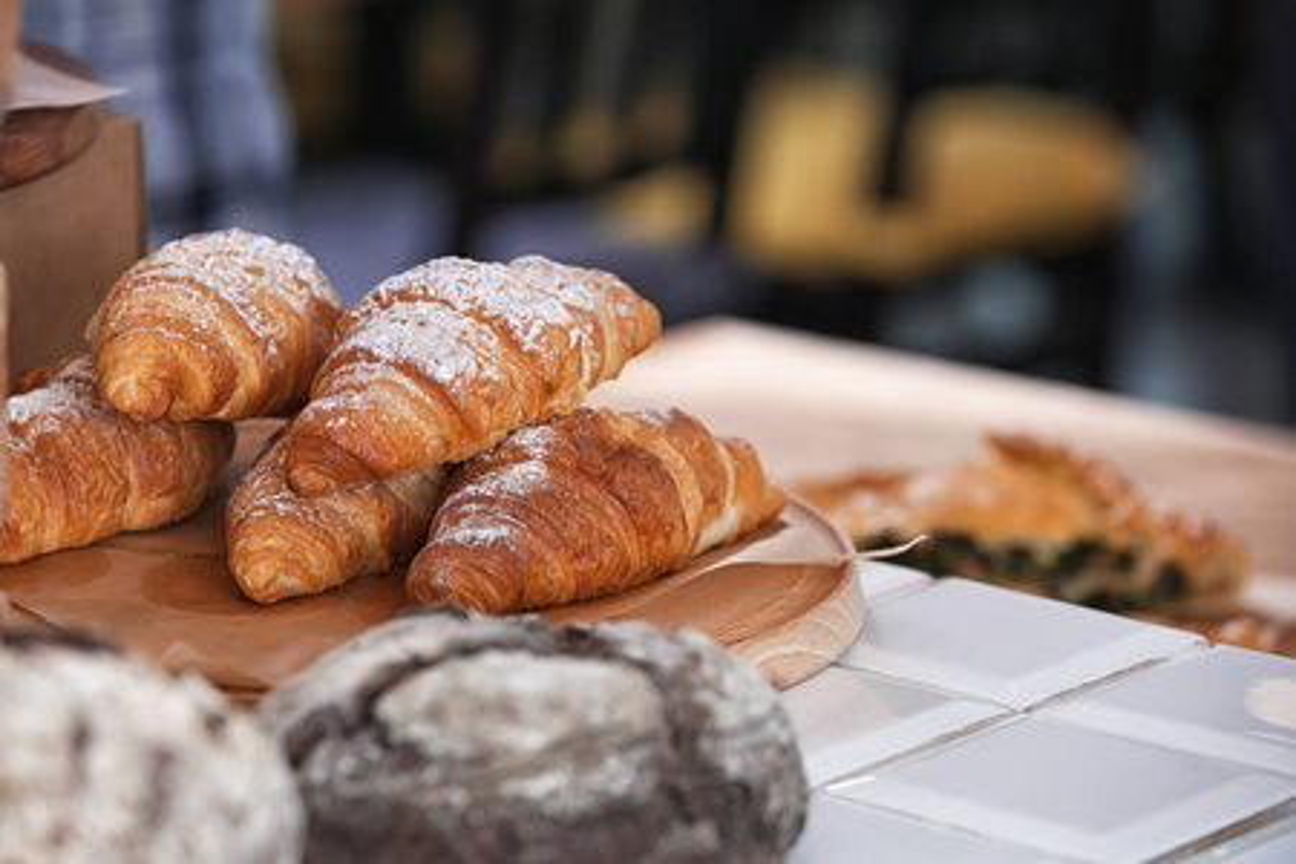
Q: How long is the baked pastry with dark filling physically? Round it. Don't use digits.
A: eight inches
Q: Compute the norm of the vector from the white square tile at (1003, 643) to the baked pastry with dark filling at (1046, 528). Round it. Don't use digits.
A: thirteen inches
